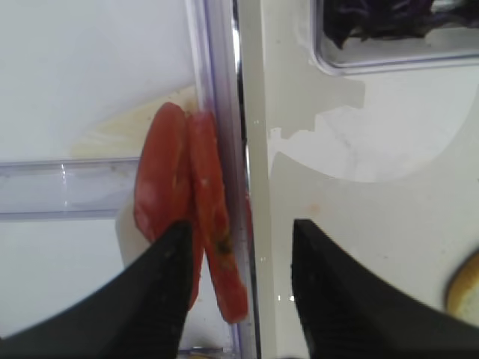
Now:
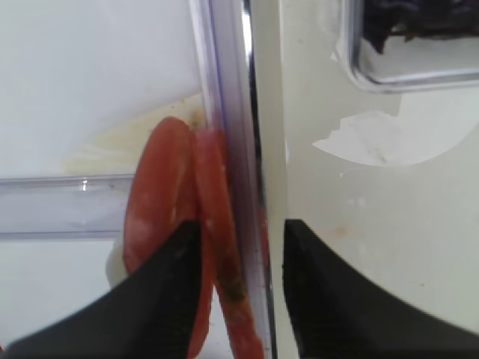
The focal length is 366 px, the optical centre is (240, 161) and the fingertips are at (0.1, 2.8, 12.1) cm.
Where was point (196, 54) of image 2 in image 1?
[191, 52]
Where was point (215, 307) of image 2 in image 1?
[203, 273]
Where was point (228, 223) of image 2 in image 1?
[219, 184]
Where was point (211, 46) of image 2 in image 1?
[204, 44]
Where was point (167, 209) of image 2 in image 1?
[169, 176]
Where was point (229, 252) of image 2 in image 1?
[220, 207]
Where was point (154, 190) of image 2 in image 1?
[158, 160]
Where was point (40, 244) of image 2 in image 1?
[42, 224]
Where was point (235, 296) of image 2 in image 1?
[223, 249]
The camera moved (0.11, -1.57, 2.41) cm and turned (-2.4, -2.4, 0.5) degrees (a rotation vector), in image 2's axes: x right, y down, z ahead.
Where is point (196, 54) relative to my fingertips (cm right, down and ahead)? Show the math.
In image 1: (191, 52)
Lens distortion: small
Corrected for the turn = (191, 52) rotated by (2.4, 2.4, -0.5) degrees = (205, 36)
Disparity in y = 36 - 54 = -18 px
Pixels from centre = 36 - 161 = -125 px
Depth = (focal length * move down - pixels from centre * move ahead) / disparity = (366 * (-1.57) - (-125) * 2.41) / (-18) = (-574.62 - (-301.25)) / (-18) = -273.37 / (-18) = 15.2 cm
Right of the camera = (x - centre x) * depth / focal length = (196 - 240) * 15.2 / 366 = -1.8 cm
Down from the camera = (y - centre y) * depth / focal length = (54 - 161) * 15.2 / 366 = -4.4 cm
From the fingertips = (right, down, depth) - fingertips = (-1.8, -4.4, 15.2) - (0.1, 2.8, 12.1) = (-1.9, -7.2, 3.1) cm
Between the fingers? no
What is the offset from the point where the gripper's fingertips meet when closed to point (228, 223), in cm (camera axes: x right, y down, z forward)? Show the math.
In image 1: (219, 184)
Lens distortion: small
Corrected for the turn = (219, 184) rotated by (2.4, 2.4, -0.5) degrees = (235, 169)
Disparity in y = 169 - 223 = -54 px
Pixels from centre = 169 - 161 = 8 px
Depth = (focal length * move down - pixels from centre * move ahead) / disparity = (366 * (-1.57) - 8 * 2.41) / (-54) = (-574.62 - 19.28) / (-54) = -593.9 / (-54) = 11.0 cm
Right of the camera = (x - centre x) * depth / focal length = (228 - 240) * 11.0 / 366 = -0.4 cm
Down from the camera = (y - centre y) * depth / focal length = (223 - 161) * 11.0 / 366 = 1.9 cm
From the fingertips = (right, down, depth) - fingertips = (-0.4, 1.9, 11.0) - (0.1, 2.8, 12.1) = (-0.5, -0.9, -1.1) cm
Between the fingers? maybe
